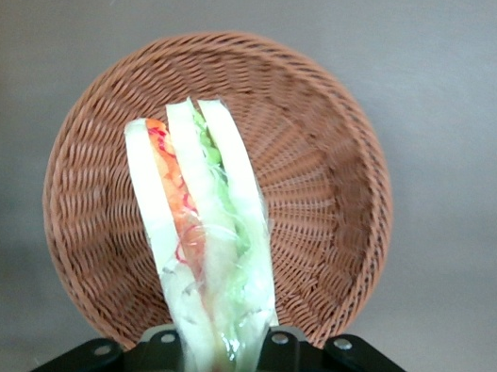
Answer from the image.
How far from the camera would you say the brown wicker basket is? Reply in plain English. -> From the look of it, the brown wicker basket is 13.1 inches from the camera.
